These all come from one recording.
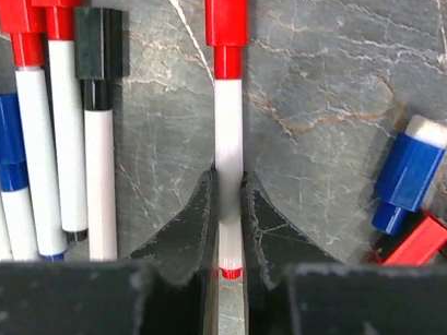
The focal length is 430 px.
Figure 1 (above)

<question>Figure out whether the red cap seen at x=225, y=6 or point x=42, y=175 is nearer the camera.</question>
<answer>The red cap seen at x=225, y=6</answer>
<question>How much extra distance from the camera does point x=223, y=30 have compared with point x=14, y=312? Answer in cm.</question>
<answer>9.4 cm</answer>
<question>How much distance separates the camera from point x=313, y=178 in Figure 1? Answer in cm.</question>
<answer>15.0 cm</answer>
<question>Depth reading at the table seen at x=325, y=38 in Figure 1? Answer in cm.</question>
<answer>13.7 cm</answer>
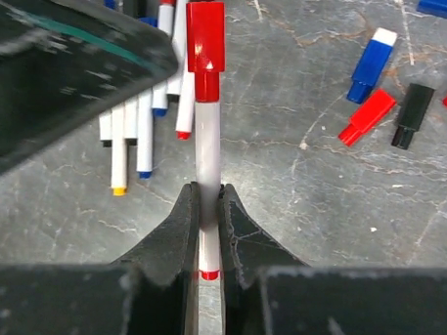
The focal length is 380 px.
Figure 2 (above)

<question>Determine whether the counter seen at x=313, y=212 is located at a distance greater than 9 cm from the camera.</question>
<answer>Yes</answer>
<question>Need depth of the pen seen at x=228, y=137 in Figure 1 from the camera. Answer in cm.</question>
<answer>14.0 cm</answer>
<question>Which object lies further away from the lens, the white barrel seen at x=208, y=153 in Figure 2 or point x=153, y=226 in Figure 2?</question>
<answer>Point x=153, y=226 in Figure 2</answer>
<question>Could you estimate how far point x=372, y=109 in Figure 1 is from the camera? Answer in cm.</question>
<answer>14.2 cm</answer>
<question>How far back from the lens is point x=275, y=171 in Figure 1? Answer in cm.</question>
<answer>15.1 cm</answer>
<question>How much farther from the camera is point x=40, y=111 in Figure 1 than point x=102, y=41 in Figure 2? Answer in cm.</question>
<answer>4.8 cm</answer>
